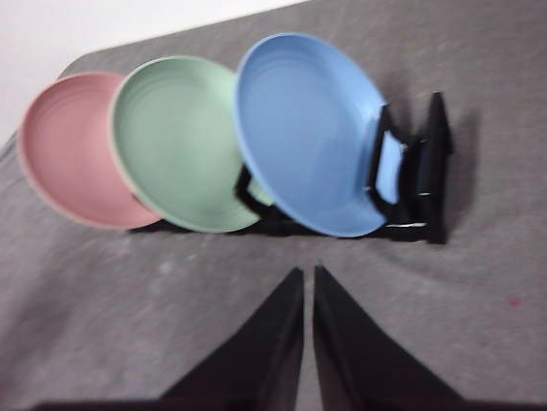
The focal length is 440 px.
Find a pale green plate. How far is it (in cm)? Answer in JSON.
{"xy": [175, 149], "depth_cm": 47.5}
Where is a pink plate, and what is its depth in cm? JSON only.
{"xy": [63, 146], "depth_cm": 50.1}
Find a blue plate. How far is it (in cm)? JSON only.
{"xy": [309, 106], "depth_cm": 42.9}
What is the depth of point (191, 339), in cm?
43.5
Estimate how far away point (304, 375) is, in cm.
37.1
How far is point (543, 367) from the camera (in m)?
0.309
